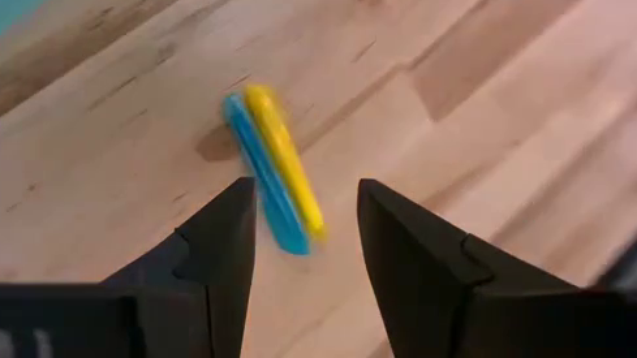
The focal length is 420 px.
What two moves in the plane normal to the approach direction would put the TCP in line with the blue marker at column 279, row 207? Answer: left by 9 mm; down by 52 mm
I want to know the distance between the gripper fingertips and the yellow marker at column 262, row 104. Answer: 95 mm
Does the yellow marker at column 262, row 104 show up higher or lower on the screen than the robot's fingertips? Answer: higher
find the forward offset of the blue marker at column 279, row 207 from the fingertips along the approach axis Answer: 84 mm
